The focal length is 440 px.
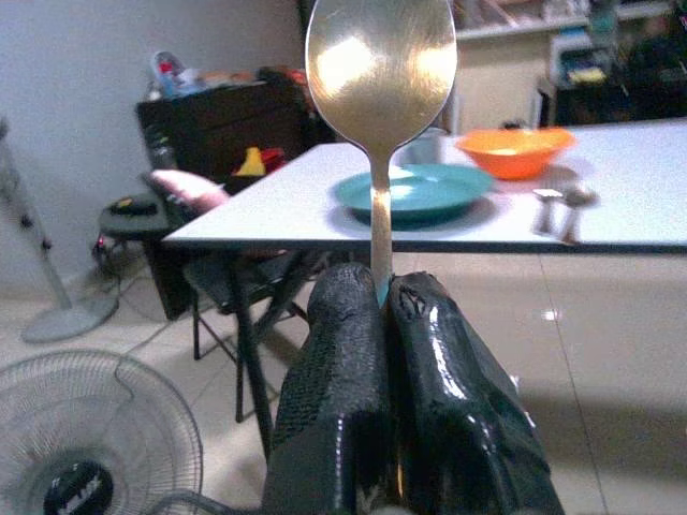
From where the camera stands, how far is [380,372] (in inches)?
2.53

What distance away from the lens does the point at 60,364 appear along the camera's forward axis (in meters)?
0.731

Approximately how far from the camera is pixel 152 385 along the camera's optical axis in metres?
0.803

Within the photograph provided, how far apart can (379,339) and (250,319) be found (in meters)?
0.700

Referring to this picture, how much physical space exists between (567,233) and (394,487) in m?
0.500

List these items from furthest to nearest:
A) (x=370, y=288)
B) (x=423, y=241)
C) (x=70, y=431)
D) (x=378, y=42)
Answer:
(x=70, y=431)
(x=423, y=241)
(x=378, y=42)
(x=370, y=288)

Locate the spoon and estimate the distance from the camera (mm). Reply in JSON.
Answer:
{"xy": [380, 64], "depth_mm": 119}

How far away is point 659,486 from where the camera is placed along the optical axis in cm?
88.0

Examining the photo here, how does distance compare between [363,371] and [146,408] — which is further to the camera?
[146,408]

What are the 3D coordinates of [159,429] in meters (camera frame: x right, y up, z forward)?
(-0.331, -0.311, 0.790)

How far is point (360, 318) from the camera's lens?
74mm

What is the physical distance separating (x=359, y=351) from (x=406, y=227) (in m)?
0.519

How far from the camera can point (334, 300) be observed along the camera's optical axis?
0.262 ft

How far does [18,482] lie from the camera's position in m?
0.668

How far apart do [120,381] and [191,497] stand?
0.813 feet

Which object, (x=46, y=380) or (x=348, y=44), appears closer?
(x=348, y=44)

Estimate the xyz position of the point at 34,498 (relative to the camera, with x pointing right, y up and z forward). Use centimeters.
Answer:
(-45.4, -35.6, 65.0)

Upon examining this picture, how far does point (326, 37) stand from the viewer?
12.0cm
